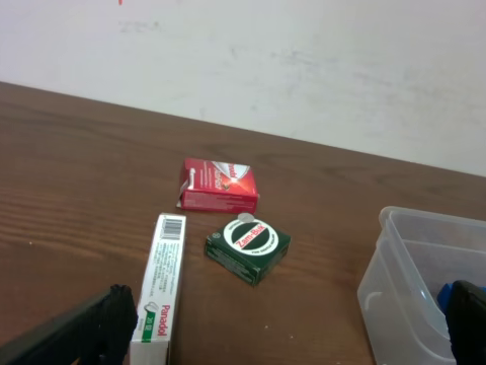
Looking through the camera, the white Panadol box at <160, 289> is about 22.6 centimeters away.
The red box at <218, 189> is approximately 8.8 centimeters in width.
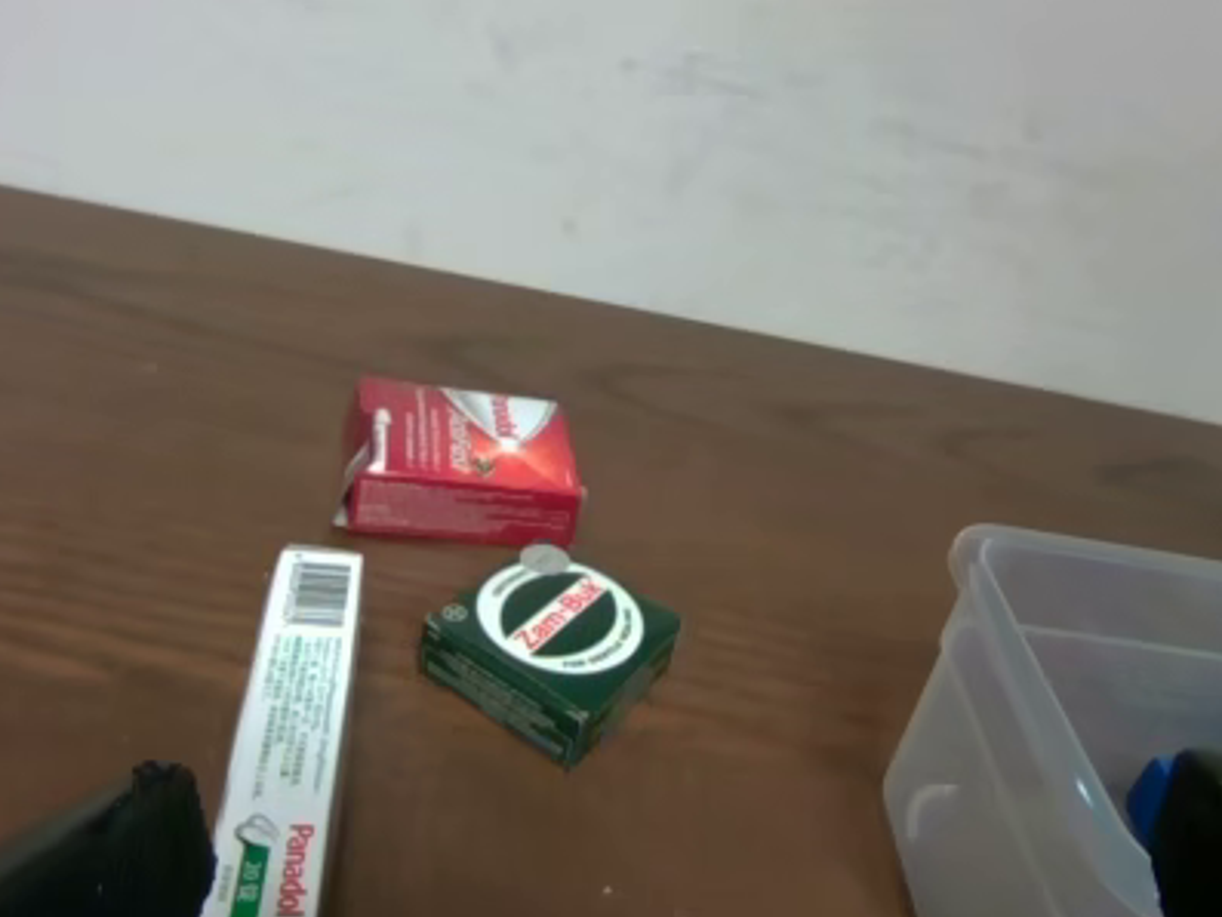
Looking through the camera, the red box at <460, 472> is about 37.8 centimeters away.
The dark green box at <549, 647> is approximately 6.5 centimeters in width.
